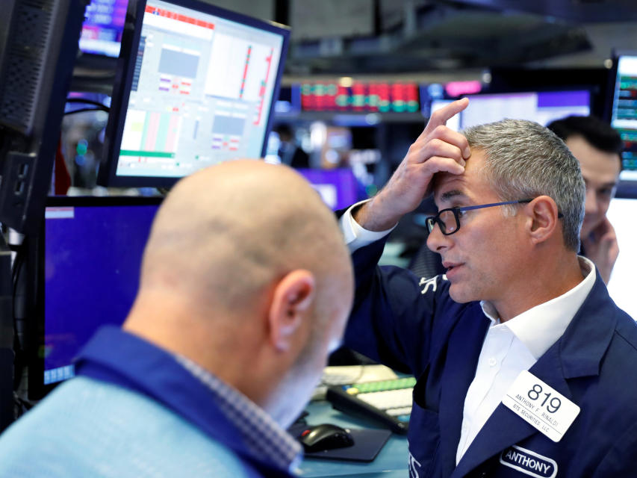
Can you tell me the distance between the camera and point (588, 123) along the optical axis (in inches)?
86.9

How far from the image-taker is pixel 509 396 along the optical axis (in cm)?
132

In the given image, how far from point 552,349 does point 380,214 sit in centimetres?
51

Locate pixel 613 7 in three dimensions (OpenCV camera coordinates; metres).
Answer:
(1.97, -1.54, 4.72)

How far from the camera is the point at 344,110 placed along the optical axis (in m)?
8.28

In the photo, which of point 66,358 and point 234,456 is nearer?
point 234,456

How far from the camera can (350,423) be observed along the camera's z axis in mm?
1888

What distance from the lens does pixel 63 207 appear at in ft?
5.26

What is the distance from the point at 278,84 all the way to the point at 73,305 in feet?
2.53

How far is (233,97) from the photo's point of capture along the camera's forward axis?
1788 millimetres

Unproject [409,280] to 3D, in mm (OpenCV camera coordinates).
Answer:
(232, 106, 1805)

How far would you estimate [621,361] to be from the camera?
128 cm

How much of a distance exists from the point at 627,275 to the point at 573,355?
96 centimetres

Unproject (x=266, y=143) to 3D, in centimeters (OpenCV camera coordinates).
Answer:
(-14, -26, 196)

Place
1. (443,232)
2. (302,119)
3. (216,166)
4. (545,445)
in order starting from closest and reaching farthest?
1. (216,166)
2. (545,445)
3. (443,232)
4. (302,119)

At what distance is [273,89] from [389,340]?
0.73 meters

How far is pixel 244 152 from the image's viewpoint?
6.20 feet

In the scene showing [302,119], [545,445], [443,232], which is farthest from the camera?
[302,119]

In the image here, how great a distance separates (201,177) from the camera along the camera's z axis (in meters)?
0.75

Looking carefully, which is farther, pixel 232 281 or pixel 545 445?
pixel 545 445

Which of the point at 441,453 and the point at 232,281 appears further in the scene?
the point at 441,453

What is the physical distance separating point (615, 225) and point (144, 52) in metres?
1.46

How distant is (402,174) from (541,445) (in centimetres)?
63
